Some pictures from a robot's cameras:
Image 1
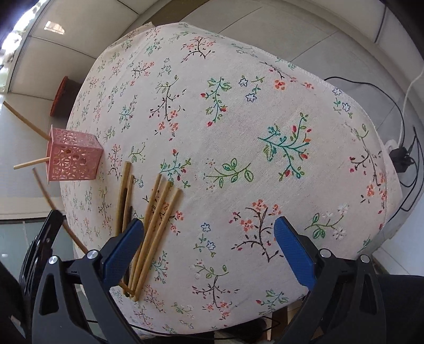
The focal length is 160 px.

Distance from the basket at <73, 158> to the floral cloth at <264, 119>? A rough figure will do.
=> 280 mm
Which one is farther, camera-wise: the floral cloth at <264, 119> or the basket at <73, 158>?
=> the basket
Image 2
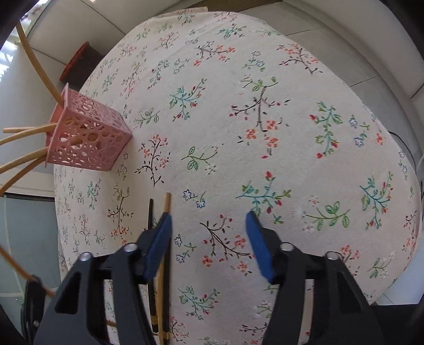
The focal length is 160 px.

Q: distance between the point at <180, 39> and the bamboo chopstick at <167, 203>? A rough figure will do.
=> 243 mm
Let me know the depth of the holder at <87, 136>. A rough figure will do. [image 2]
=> 140 mm
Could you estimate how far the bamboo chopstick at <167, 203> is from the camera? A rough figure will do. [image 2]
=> 157 mm
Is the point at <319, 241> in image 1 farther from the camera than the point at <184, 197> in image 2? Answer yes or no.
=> no
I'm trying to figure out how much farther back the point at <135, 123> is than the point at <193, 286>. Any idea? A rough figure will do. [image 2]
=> 55 mm
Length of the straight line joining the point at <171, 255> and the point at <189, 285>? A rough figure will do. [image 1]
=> 43 mm
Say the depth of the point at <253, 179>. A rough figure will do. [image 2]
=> 131 mm
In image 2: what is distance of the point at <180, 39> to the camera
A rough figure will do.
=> 189 mm
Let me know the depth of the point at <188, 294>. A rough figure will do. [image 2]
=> 137 mm
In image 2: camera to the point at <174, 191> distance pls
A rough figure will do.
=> 156 mm
